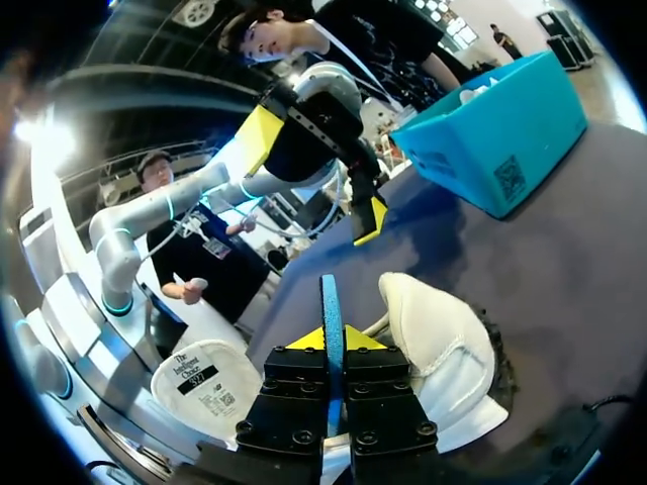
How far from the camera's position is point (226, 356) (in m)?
0.118

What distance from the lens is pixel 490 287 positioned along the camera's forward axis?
163 millimetres

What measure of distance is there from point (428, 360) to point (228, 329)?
3405mm

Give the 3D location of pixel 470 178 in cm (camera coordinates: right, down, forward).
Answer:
(16.5, -8.7, 21.7)

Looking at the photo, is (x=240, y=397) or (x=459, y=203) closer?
(x=240, y=397)

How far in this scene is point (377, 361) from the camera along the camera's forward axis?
7.4 cm

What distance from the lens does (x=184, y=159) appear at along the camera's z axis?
15.107ft

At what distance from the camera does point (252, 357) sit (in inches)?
17.91

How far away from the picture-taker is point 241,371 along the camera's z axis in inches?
4.75

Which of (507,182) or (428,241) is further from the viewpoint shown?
(428,241)

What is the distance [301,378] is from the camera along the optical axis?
0.234ft

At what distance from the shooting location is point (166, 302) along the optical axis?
2.084 meters

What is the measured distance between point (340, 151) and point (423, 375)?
0.205m

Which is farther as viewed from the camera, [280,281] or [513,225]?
[280,281]

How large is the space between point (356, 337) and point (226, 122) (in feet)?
23.257

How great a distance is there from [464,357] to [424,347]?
0.020 m

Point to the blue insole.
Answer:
(332,297)

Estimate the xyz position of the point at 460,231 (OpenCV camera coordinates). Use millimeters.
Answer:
(167, -23, 256)
